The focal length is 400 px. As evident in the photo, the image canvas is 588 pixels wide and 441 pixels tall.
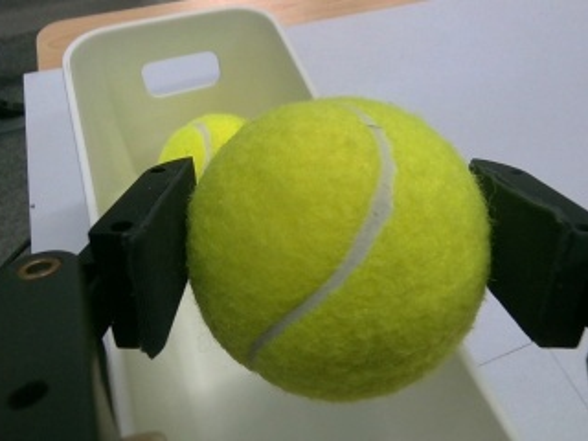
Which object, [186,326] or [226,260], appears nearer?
[226,260]

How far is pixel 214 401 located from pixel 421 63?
11.62 inches

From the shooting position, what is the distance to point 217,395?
0.637 ft

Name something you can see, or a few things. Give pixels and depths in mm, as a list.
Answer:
- yellow tennis ball [333, 248]: 71 mm

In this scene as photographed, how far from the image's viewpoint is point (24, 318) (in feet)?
0.20

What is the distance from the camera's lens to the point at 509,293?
0.290ft

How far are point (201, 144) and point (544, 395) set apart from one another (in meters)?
0.21

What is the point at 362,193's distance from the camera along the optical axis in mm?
71

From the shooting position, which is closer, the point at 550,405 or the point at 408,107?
the point at 550,405

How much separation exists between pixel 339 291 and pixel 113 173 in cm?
16.4

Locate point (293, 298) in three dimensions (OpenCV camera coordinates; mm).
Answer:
(0, 14, 73)

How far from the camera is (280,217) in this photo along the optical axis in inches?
2.90

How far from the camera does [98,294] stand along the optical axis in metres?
0.08

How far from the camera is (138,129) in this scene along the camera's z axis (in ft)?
0.77

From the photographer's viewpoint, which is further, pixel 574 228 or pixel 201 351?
pixel 201 351

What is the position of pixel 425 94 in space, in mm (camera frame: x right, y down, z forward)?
(103, -99, 309)

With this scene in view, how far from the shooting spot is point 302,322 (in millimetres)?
73

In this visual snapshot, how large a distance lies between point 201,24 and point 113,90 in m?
0.06
